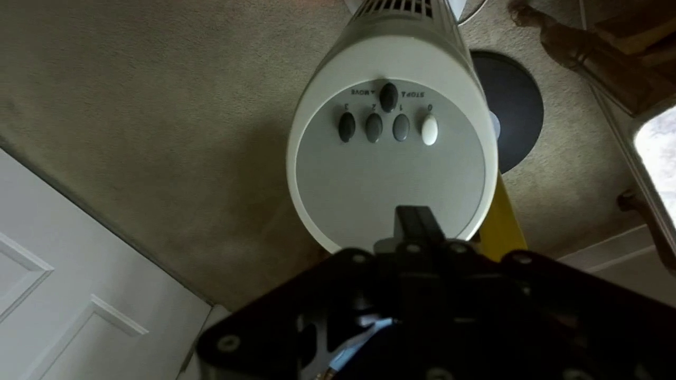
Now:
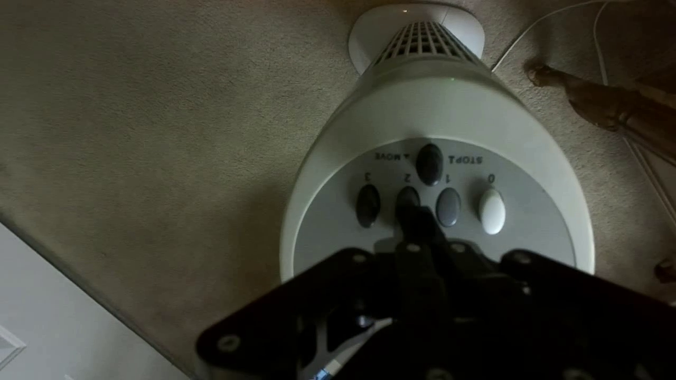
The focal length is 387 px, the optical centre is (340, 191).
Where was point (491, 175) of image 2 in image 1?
[430, 105]
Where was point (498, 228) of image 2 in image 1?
[432, 141]
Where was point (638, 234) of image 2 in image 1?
[604, 167]
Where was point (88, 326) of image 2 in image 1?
[106, 253]
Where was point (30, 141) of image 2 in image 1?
[35, 79]
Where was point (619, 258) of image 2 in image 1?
[587, 189]
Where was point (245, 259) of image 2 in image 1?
[247, 192]
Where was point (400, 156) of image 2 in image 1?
[368, 92]
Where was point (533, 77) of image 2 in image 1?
[515, 18]
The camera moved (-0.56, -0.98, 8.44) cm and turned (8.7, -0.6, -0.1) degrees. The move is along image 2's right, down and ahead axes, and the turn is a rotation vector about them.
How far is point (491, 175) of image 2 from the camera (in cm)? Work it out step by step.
Same point in image 1: (430, 105)
Lens distortion: small
Without the rotation = (430, 105) rotated by (-8.7, 0.6, 0.1) degrees = (432, 165)
Disparity in x = 432 - 491 = -59 px
Pixels from centre = 432 - 340 = 92 px
Depth = (focal length · move right - pixels from centre · move ahead) / disparity = (387 · (-0.56) - 92 · 8.44) / (-59) = (-216.72 - 776.48) / (-59) = -993.2 / (-59) = 16.8 cm
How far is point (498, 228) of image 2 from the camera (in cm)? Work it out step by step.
Same point in image 1: (432, 141)
Lens distortion: small
Without the rotation = (432, 141) rotated by (-8.7, 0.6, 0.1) degrees = (436, 200)
Disparity in x = 436 - 498 = -62 px
Pixels from centre = 436 - 340 = 96 px
Depth = (focal length · move right - pixels from centre · move ahead) / disparity = (387 · (-0.56) - 96 · 8.44) / (-62) = (-216.72 - 810.24) / (-62) = -1026.96 / (-62) = 16.6 cm
